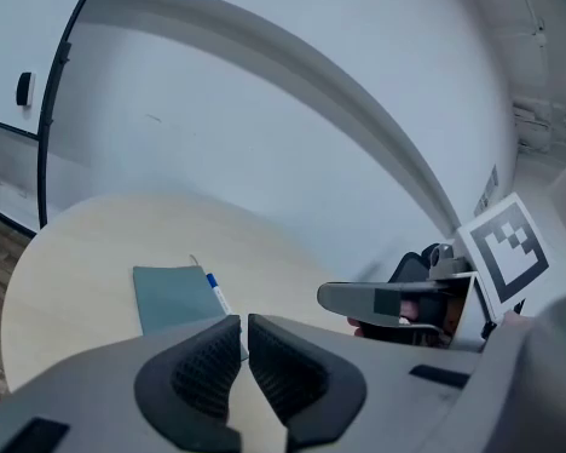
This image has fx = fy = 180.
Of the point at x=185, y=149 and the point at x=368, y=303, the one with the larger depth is the point at x=185, y=149.
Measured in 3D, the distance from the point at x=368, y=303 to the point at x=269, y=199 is 84cm.
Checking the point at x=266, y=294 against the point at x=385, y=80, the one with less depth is the point at x=266, y=294.
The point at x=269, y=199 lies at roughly 94cm from the camera.
